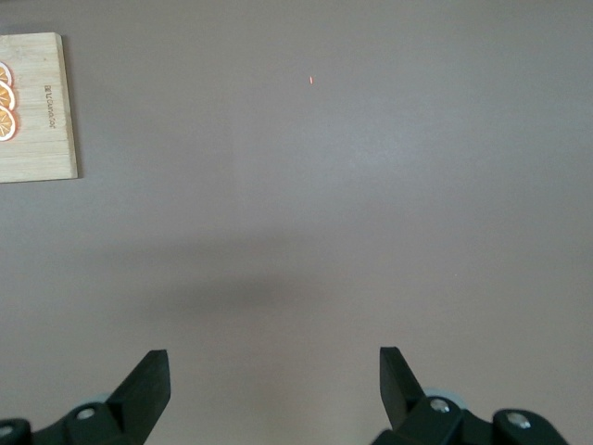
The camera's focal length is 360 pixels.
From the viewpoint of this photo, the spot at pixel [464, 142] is 600 millimeters away.
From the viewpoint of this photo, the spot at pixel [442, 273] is 628 millimeters away.
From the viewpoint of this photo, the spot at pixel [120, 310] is 657 millimeters away.
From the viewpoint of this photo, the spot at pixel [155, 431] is 684 millimeters away.
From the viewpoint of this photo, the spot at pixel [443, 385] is 651 millimeters away.
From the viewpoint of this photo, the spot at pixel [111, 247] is 644 millimeters away.
